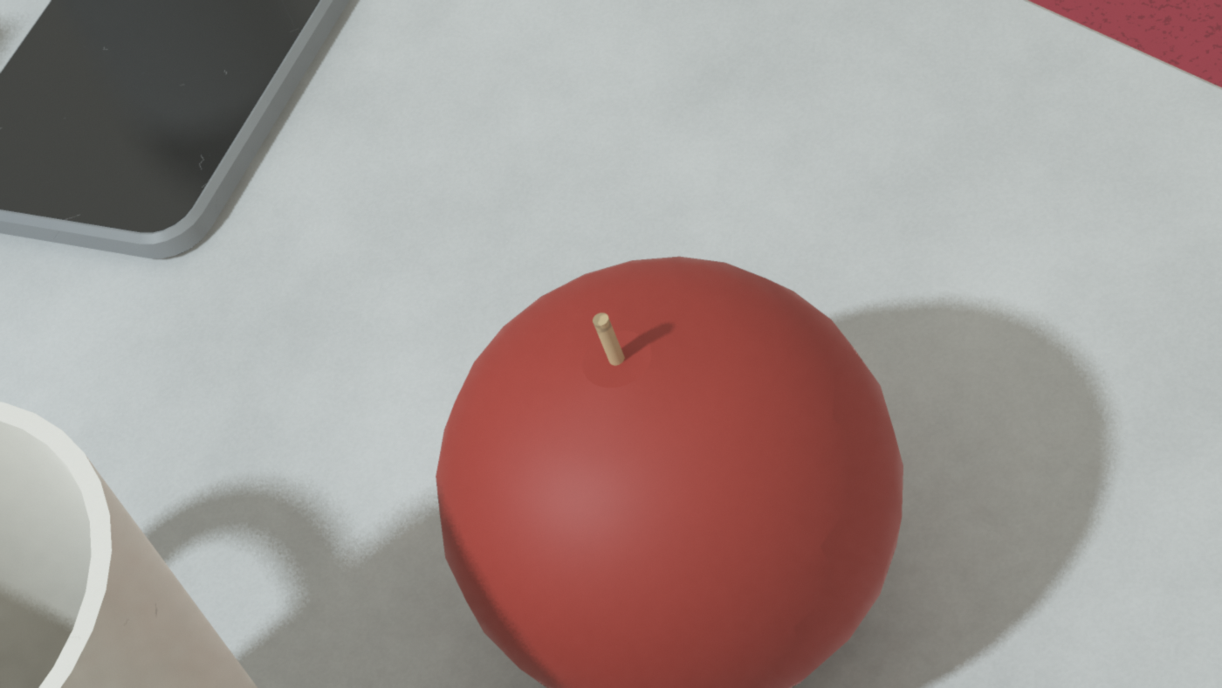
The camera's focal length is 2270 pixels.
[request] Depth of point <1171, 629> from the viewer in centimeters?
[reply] 38.7
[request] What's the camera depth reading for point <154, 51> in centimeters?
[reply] 53.7
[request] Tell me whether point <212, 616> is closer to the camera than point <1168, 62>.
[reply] Yes.
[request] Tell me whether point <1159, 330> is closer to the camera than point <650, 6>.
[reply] Yes.
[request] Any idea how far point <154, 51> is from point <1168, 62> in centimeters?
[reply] 111.6
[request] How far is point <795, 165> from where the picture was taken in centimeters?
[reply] 47.5
